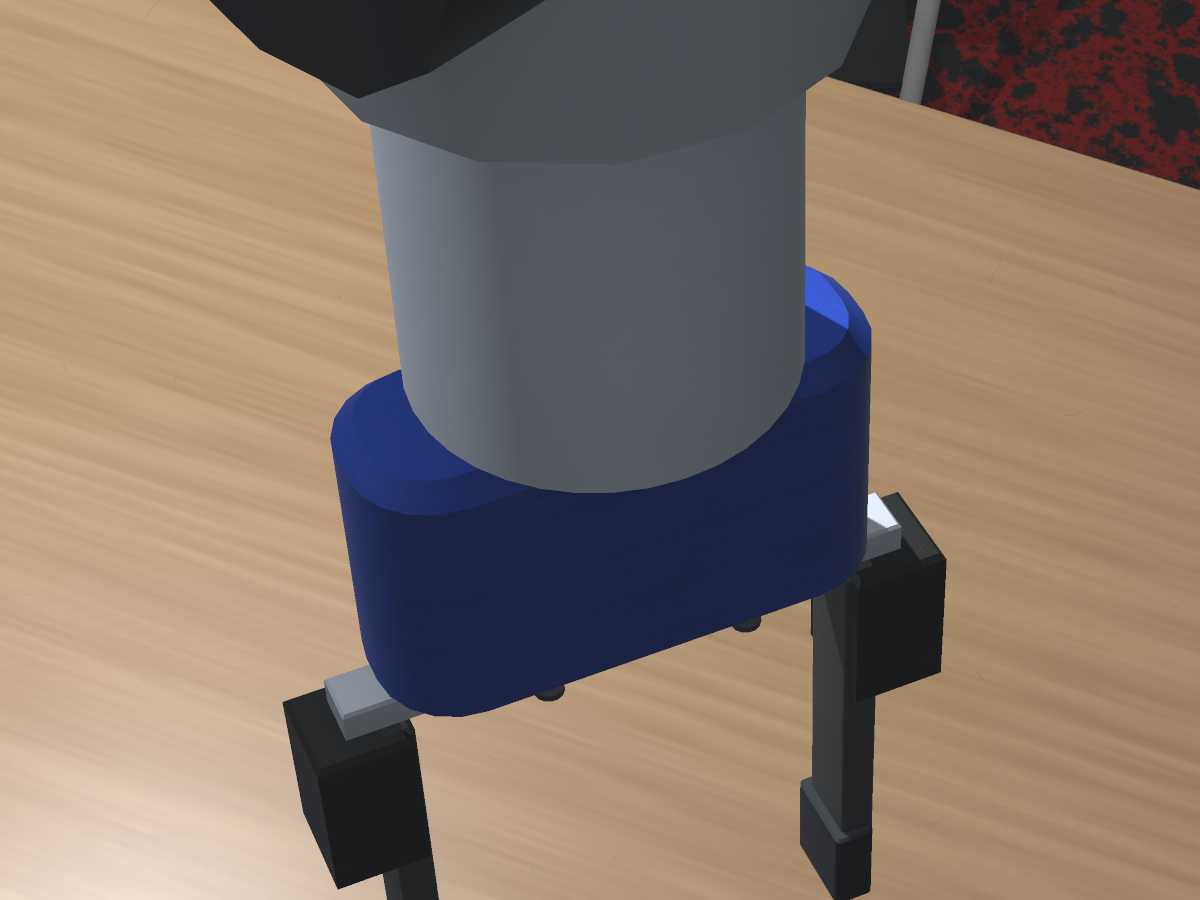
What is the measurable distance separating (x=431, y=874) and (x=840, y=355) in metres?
0.12

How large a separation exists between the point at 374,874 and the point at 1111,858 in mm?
410

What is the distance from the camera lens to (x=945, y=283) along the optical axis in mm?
936

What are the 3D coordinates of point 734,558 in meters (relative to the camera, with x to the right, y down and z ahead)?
(0.021, 0.017, 0.441)

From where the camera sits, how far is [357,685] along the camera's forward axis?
17.73 inches

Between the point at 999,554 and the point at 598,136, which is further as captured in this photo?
the point at 999,554

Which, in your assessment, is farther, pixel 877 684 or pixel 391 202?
pixel 877 684

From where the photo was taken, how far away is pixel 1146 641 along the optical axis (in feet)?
2.85

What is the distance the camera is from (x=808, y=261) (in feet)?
3.08

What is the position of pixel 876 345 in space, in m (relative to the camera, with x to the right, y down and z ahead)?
(0.089, -0.034, 0.922)

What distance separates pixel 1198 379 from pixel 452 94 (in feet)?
2.00

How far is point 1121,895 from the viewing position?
824 mm

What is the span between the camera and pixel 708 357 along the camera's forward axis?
390 mm

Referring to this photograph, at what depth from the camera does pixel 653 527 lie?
42.9 cm

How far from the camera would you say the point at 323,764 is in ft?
1.47

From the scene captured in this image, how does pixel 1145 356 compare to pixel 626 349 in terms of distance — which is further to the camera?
pixel 1145 356

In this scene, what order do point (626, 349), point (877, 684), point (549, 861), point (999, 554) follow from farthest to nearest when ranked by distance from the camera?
point (999, 554)
point (549, 861)
point (877, 684)
point (626, 349)

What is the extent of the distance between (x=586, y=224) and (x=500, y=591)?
0.08 m

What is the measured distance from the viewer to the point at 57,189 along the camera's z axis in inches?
37.26

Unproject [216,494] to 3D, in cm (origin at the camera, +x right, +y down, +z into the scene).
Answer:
(-11.9, 1.4, 88.6)

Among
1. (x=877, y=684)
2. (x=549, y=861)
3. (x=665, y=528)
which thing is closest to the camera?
(x=665, y=528)

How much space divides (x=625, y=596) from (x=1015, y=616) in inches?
17.83
